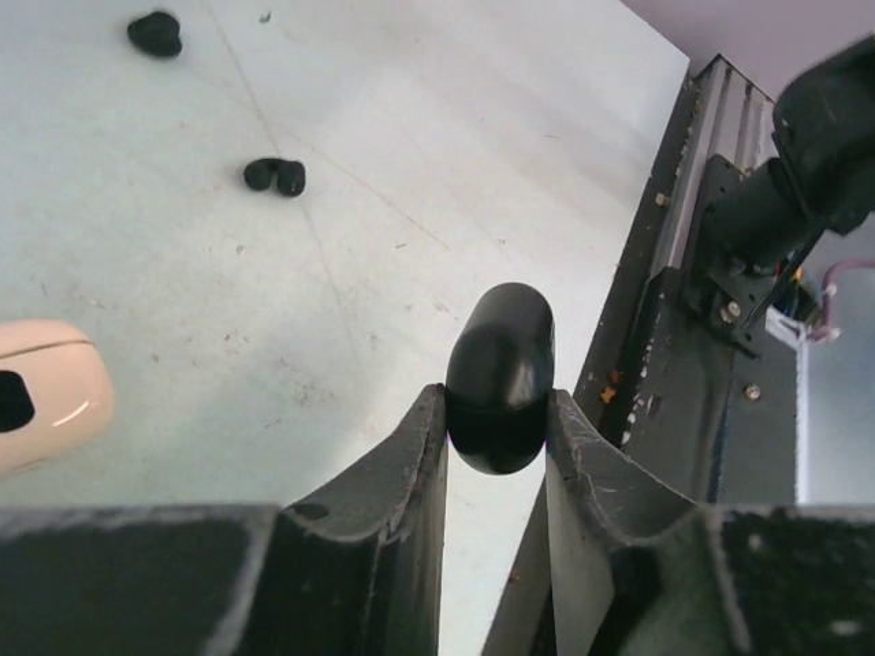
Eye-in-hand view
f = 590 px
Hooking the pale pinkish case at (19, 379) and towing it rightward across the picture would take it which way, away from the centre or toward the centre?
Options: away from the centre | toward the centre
toward the centre
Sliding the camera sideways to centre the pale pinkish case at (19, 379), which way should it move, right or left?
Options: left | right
left
